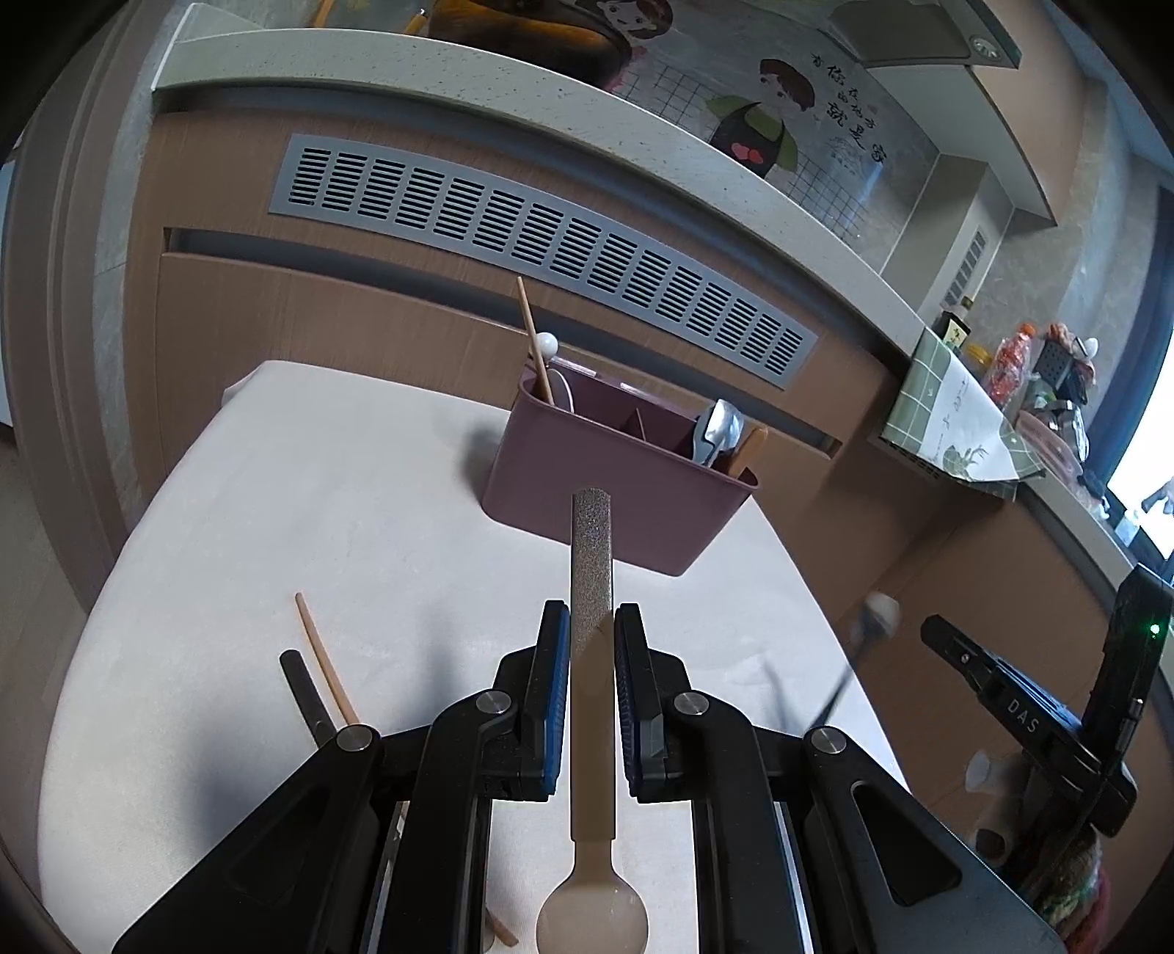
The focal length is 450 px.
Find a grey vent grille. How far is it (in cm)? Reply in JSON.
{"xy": [425, 200], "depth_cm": 31.0}
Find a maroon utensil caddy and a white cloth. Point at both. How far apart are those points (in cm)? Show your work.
Maroon utensil caddy: at (625, 445), depth ≈ 28.8 cm
White cloth: at (328, 485), depth ≈ 27.8 cm
Offset in the image plane ≈ 20.7 cm
Depth offset = 28.8 − 27.8 = 1.0 cm
Straight-line distance = √(offset in the image plane² + depth offset²) = √(20.7² + 1.0²) = 20.7 cm
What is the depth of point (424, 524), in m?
0.294
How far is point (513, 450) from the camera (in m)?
0.295
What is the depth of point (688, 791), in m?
0.065
